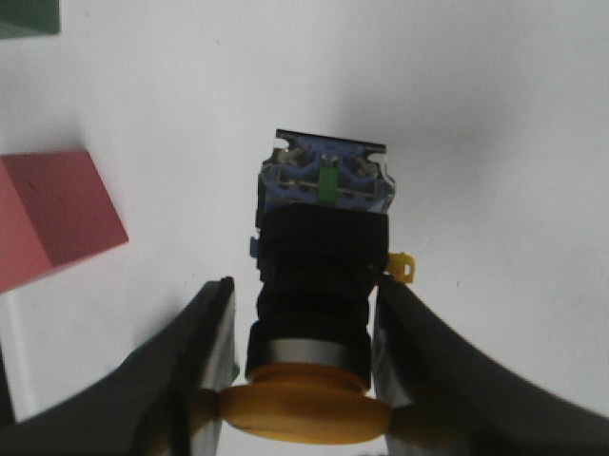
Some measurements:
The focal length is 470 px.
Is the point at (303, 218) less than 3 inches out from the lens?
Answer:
no
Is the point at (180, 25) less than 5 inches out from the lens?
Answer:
no
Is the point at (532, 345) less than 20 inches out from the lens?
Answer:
yes
